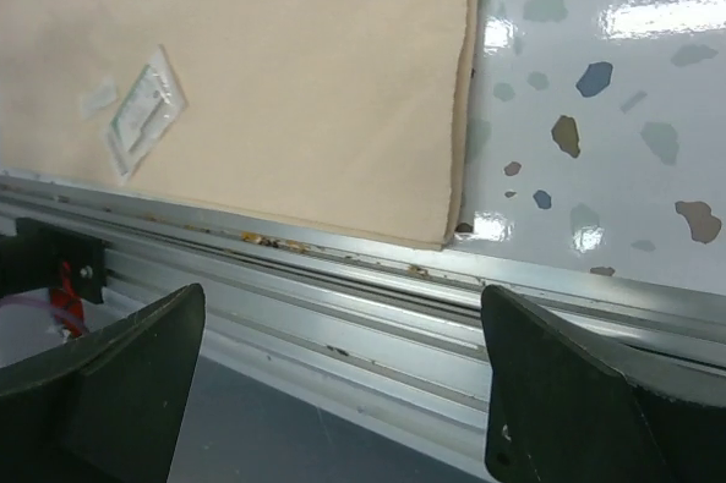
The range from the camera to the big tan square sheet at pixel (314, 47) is 28.5 cm.
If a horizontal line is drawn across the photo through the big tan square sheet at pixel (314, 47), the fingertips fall below it.
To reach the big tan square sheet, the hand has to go left.
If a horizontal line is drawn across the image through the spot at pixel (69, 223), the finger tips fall below it.
